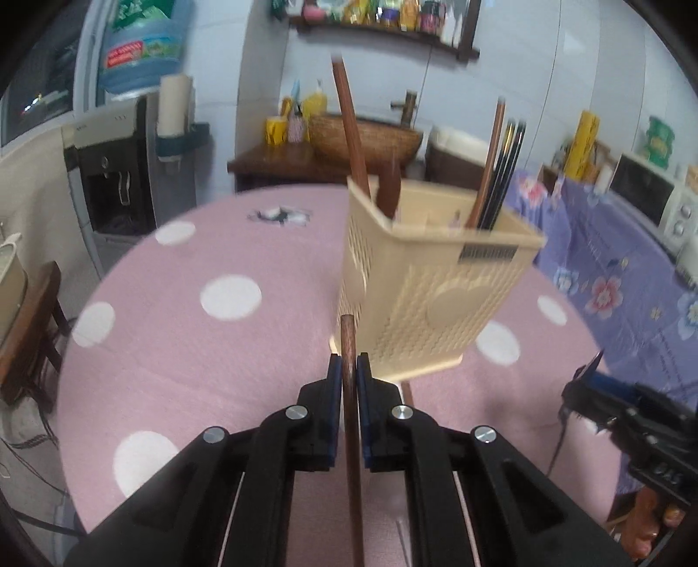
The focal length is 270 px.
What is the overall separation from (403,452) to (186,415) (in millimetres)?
188

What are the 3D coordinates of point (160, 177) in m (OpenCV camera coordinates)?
(-0.534, -0.327, 0.563)

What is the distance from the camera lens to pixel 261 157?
0.724 metres

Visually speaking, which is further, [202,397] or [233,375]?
[233,375]

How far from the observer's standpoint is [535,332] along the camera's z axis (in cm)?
31.6

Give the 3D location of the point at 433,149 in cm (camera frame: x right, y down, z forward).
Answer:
(24.1, -41.3, 66.0)

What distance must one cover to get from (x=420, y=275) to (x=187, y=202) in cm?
91.3

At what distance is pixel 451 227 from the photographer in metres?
0.209

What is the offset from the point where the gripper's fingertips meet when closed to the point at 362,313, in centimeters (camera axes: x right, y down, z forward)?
(0.8, -2.2, 3.5)

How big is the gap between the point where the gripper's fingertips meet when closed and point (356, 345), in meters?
0.053

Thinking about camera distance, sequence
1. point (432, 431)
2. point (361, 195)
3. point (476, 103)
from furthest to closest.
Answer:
point (476, 103) > point (361, 195) > point (432, 431)

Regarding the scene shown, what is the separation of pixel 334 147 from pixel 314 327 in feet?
2.066

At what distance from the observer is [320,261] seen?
35.3 centimetres

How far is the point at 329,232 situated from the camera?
0.414 metres

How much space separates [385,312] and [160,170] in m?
0.763

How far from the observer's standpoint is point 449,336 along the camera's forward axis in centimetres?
20.7

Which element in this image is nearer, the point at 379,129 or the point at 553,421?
the point at 553,421

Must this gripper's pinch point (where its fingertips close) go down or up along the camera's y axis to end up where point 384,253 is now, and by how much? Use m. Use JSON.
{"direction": "up", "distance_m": 0.054}

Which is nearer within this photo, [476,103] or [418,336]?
[418,336]

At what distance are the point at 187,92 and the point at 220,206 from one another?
0.368 meters

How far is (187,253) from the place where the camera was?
0.321 m

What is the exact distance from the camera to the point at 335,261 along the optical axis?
35.6 cm

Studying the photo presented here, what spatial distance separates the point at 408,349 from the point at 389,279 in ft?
0.273

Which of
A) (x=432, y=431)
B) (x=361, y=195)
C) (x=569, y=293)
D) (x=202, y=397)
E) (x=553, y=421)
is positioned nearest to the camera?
(x=432, y=431)

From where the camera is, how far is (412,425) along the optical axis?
73 mm

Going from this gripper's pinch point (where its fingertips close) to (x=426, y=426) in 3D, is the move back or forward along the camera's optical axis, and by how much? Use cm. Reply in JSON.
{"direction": "back", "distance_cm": 5.9}

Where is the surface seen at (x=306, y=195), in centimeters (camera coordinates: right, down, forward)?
(-8.7, -20.1, 51.6)
